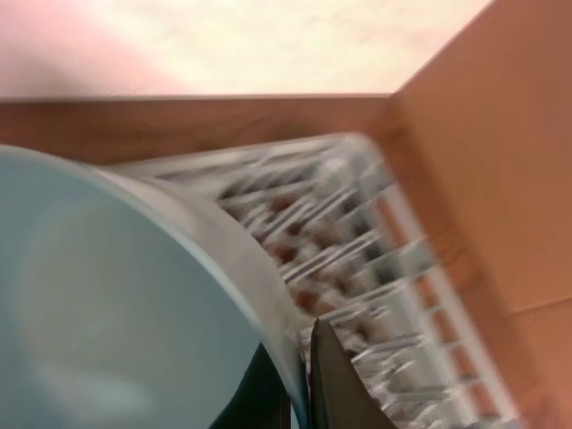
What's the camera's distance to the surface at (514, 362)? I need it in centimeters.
roughly 53.8 cm
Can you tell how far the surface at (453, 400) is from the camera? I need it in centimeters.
roughly 38.6 cm
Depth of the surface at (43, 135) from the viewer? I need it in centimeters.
roughly 36.8 cm
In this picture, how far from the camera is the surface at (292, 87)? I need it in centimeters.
roughly 52.8 cm
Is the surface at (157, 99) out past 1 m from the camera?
no
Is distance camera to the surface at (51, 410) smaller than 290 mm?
yes
